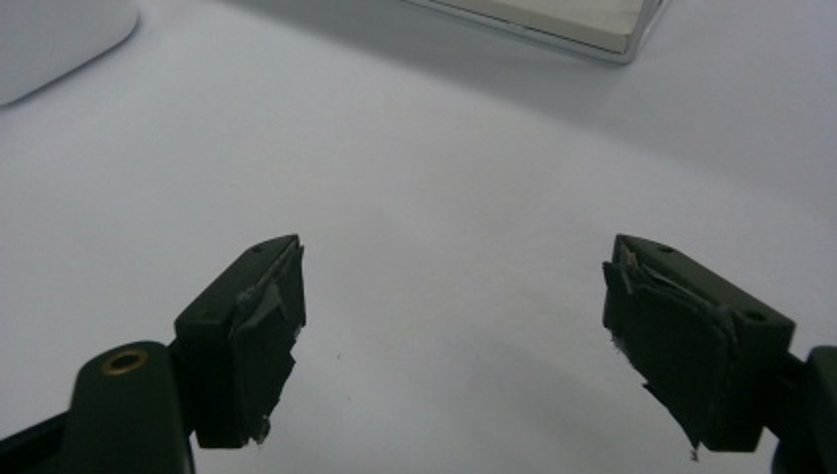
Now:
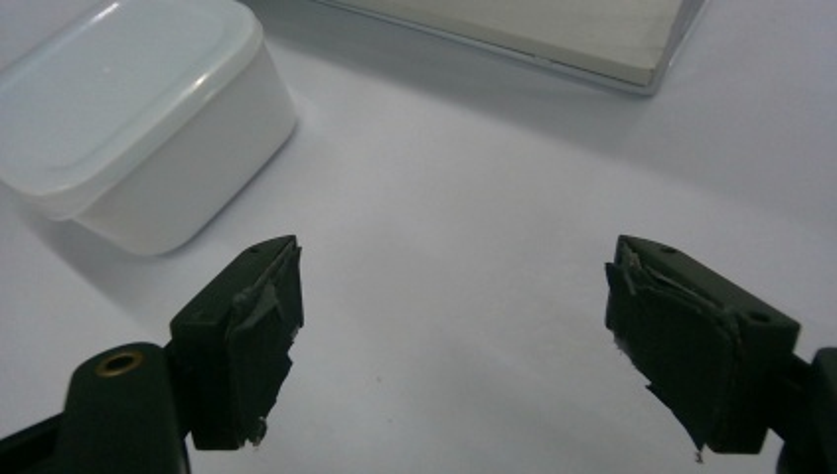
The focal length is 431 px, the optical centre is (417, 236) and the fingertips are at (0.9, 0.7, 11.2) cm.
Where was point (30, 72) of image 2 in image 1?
out of view
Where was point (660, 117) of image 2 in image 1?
[636, 88]
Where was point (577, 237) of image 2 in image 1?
[556, 218]
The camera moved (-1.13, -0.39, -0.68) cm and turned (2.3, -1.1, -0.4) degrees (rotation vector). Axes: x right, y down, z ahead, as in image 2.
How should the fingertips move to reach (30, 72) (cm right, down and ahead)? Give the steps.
In image 1: out of view, so can't triangulate
Depth by eye: about 20.1 cm
Right of the camera: about -18.2 cm
Down from the camera: about -7.7 cm
From the fingertips = (right, down, depth) - fingertips = (-18.2, -7.7, 20.1) - (0.9, 0.7, 11.2) = (-19.1, -8.4, 8.9) cm
Between the fingers? no
